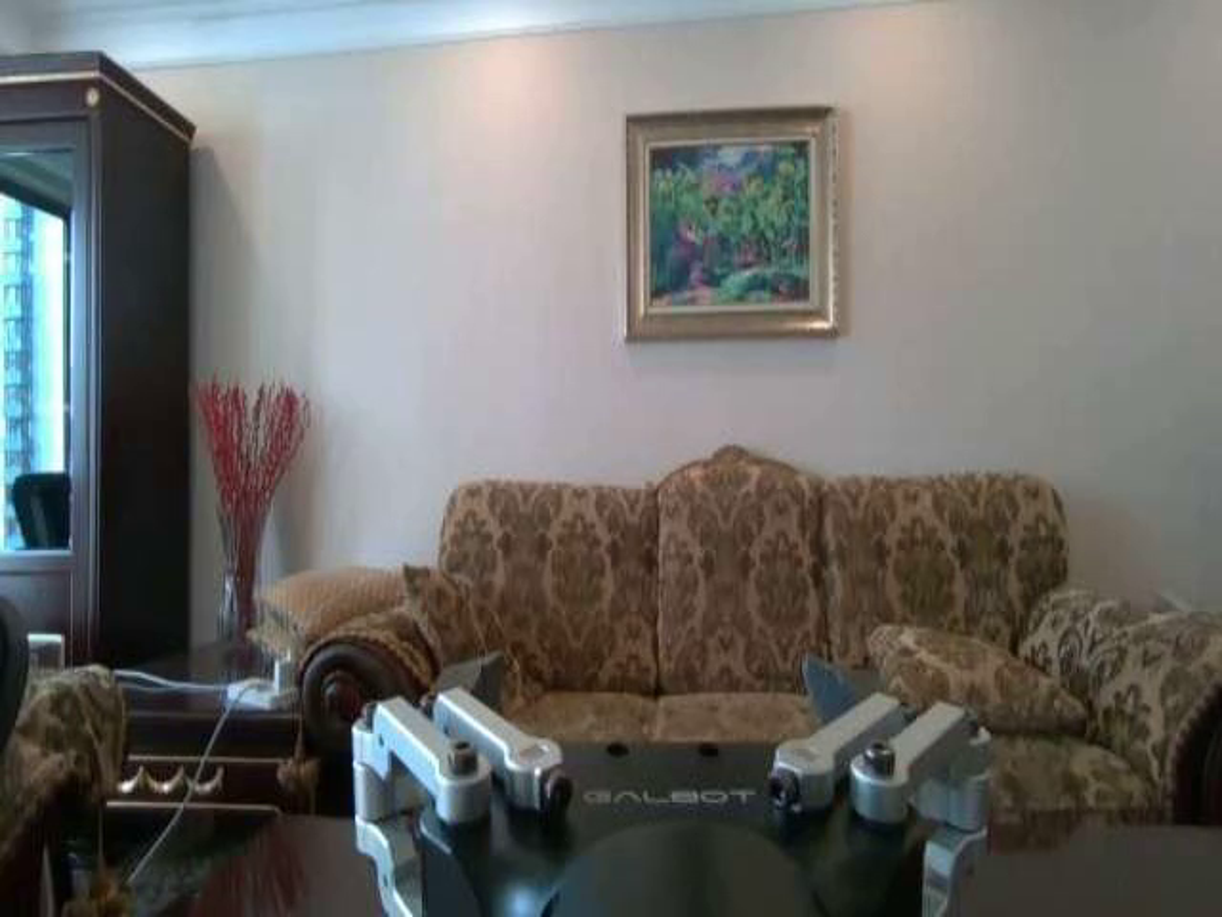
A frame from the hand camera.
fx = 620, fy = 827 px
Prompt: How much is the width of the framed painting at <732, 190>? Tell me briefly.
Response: Just about 2.5 feet.

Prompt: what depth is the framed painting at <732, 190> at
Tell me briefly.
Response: Looks like 7.5 feet.

